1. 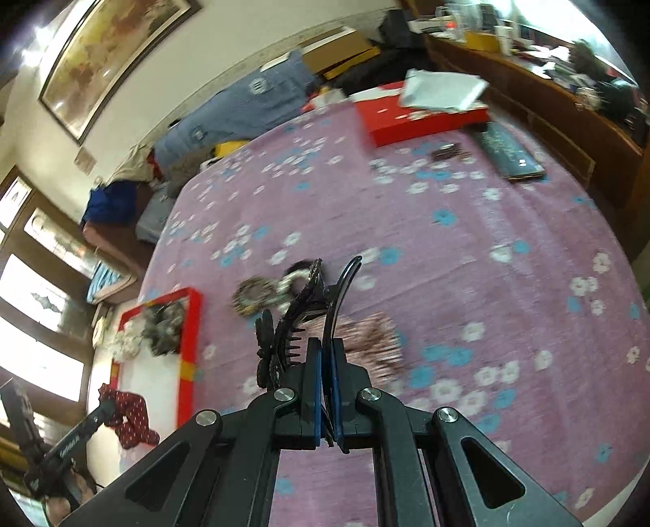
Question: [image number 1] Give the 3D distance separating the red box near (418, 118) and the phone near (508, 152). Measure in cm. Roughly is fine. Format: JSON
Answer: {"answer_cm": 16}

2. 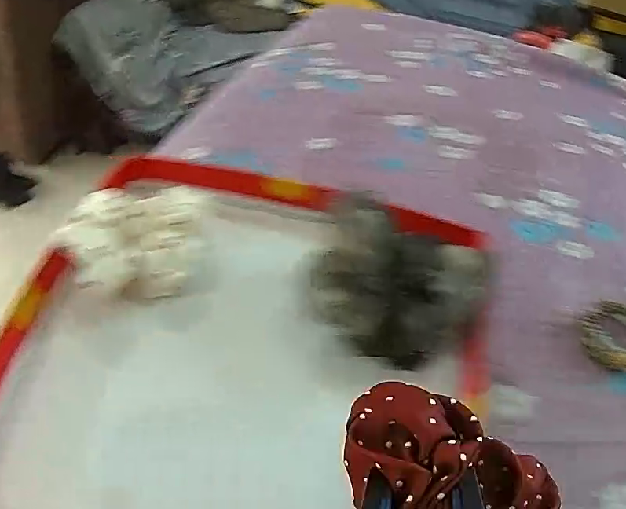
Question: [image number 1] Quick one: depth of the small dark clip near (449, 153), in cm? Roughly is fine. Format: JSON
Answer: {"answer_cm": 31}

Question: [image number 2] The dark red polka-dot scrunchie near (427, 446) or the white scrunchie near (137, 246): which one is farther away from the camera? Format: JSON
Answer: {"answer": "white scrunchie"}

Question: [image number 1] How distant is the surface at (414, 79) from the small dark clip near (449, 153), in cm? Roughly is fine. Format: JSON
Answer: {"answer_cm": 26}

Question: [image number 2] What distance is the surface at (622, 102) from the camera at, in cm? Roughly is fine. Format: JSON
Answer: {"answer_cm": 56}

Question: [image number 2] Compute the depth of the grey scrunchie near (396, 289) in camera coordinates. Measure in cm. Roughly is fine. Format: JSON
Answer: {"answer_cm": 25}

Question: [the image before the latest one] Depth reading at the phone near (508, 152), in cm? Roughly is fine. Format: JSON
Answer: {"answer_cm": 26}

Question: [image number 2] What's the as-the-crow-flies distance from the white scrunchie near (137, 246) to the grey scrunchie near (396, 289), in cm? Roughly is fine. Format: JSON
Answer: {"answer_cm": 15}

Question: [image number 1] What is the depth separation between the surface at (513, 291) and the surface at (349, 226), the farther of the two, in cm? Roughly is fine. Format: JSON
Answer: {"answer_cm": 13}

